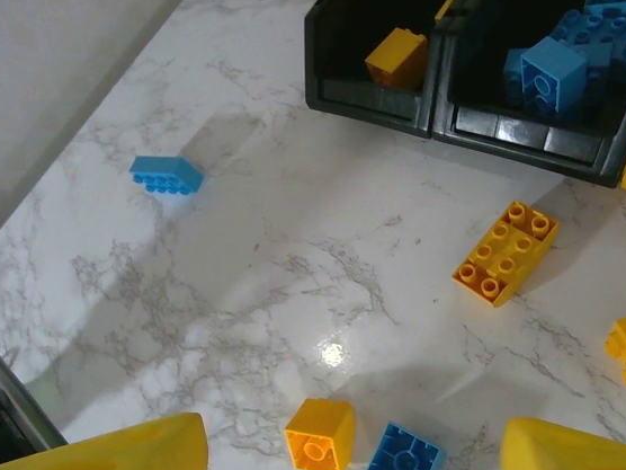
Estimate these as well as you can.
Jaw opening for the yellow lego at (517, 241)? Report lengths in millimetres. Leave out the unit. 34
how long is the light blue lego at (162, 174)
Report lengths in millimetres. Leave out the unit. 67
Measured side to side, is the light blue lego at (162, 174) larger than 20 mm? Yes.
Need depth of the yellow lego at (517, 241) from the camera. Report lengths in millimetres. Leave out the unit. 258
